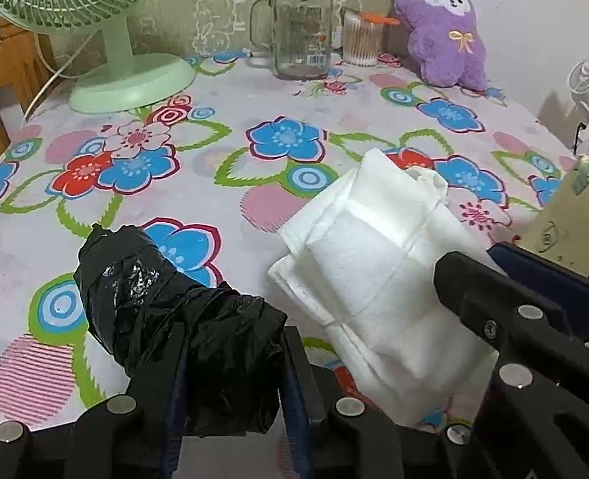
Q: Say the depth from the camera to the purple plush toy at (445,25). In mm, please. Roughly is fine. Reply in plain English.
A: Its depth is about 443 mm.
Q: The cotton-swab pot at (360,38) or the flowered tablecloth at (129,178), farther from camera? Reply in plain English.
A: the cotton-swab pot
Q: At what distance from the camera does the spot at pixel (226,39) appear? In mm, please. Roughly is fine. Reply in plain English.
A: 523 mm or so.
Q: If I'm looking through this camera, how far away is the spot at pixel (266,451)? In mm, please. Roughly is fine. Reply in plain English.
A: Looks like 153 mm.
